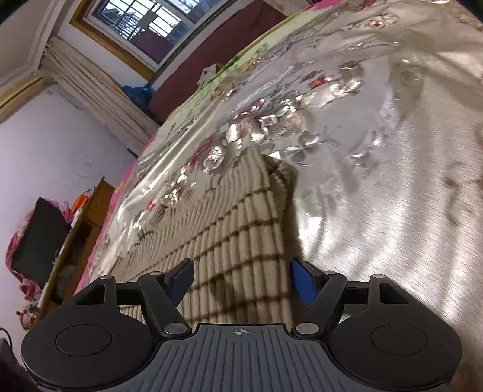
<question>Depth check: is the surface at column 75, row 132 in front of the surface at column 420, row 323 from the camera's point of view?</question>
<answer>no</answer>
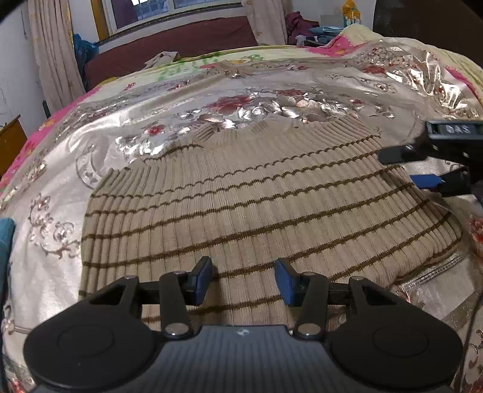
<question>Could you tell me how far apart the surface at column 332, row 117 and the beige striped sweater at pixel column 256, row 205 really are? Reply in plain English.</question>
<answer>approx 26.1 cm</answer>
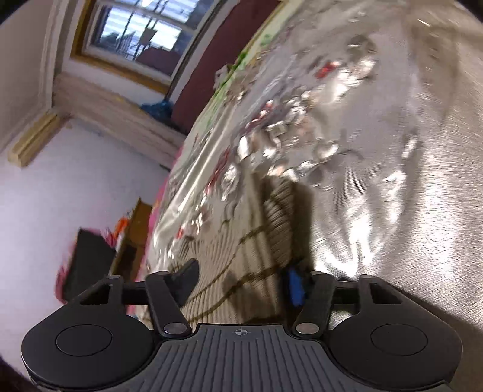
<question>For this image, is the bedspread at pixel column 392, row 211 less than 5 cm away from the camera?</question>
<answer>no</answer>
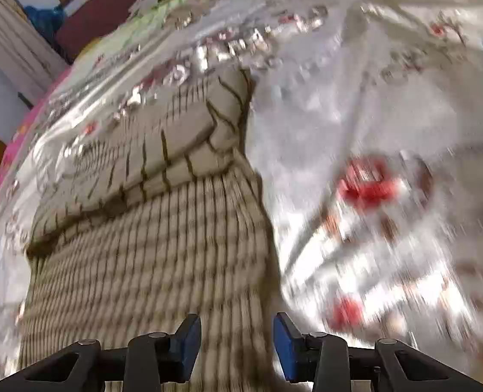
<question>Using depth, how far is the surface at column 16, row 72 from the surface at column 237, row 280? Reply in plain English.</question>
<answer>Straight line: 262.9 cm.</answer>
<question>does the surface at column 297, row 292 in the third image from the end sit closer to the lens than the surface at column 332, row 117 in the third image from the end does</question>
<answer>yes</answer>
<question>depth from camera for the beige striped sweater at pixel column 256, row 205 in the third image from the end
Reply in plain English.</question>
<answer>Roughly 19.0 cm.</answer>
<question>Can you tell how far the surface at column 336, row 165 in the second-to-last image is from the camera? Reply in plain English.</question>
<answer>The surface at column 336, row 165 in the second-to-last image sits about 14.7 cm away.</answer>
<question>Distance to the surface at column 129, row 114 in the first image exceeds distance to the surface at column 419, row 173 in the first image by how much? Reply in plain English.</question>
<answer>It's 189.0 cm deeper.</answer>
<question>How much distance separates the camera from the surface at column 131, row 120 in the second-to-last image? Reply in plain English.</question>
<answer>Its depth is about 207.4 cm.</answer>
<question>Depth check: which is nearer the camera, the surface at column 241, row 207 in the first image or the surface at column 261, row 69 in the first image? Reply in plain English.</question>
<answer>The surface at column 241, row 207 in the first image.</answer>
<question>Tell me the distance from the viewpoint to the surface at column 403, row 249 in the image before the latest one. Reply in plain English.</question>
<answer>It's 8.4 cm away.</answer>
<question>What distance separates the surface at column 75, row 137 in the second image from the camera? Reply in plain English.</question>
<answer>I'd estimate 38.6 cm.</answer>
